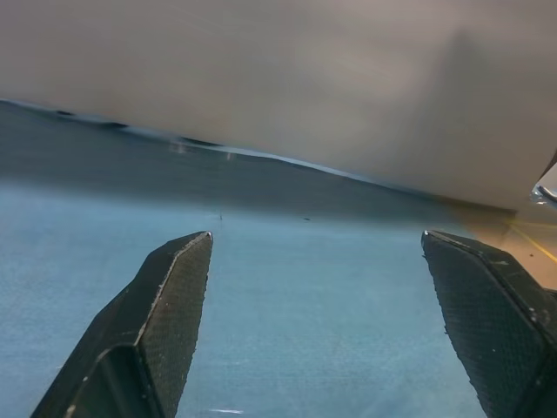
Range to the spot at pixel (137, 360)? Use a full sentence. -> From the viewpoint of this photo, the spot at pixel (137, 360) is 6.0 cm away.
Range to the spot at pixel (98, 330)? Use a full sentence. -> From the viewpoint of this photo, the spot at pixel (98, 330) is 6.3 cm away.
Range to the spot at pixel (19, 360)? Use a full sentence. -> From the viewpoint of this photo, the spot at pixel (19, 360) is 17.8 cm away.
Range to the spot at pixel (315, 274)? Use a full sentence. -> From the viewpoint of this photo, the spot at pixel (315, 274) is 31.5 cm away.
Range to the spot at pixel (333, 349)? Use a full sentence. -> From the viewpoint of this photo, the spot at pixel (333, 349) is 23.9 cm away.
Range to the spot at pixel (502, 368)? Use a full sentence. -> From the viewpoint of this photo, the spot at pixel (502, 368) is 6.8 cm away.
